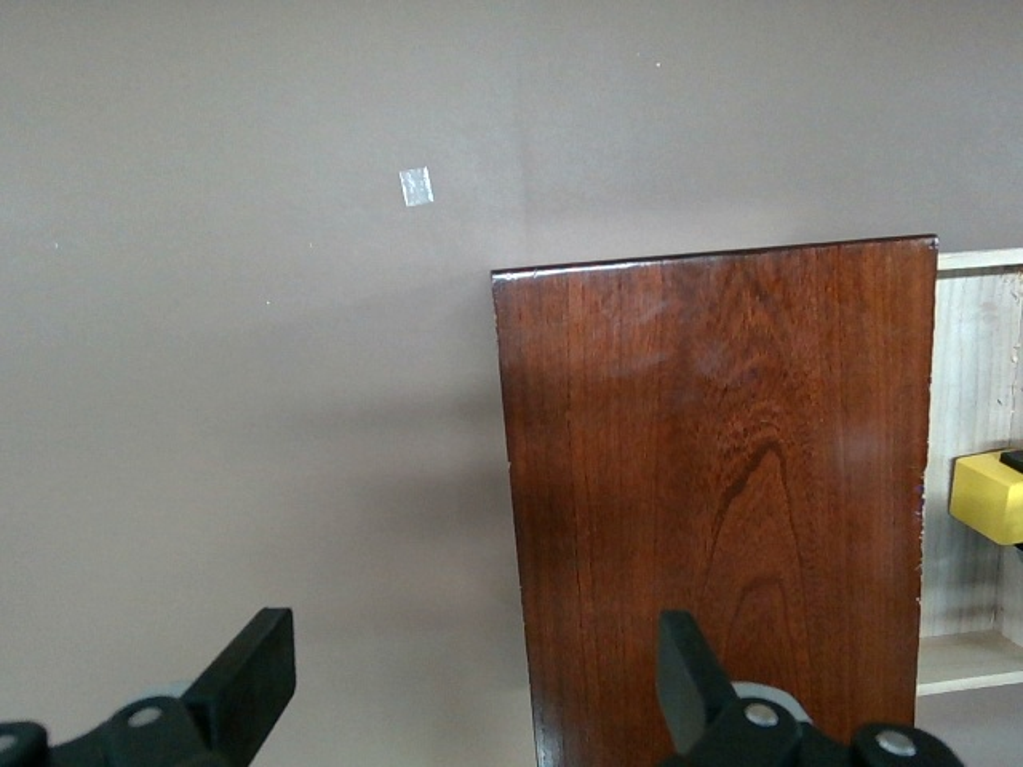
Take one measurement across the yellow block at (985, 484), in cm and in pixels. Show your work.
Physical size ≈ 6.4 cm
Edges: (985, 453), (985, 537)
Apparent size = 537 - 453 = 84 px
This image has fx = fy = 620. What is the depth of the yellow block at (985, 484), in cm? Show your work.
Depth = focal length · physical size / apparent size = 620 · 6.4 / 84 = 47.2 cm
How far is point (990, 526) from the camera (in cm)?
45.0
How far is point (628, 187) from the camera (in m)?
0.542
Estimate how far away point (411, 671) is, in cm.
62.4
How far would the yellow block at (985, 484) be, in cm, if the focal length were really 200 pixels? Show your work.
Depth = focal length · physical size / apparent size = 200 · 6.4 / 84 = 15.2 cm
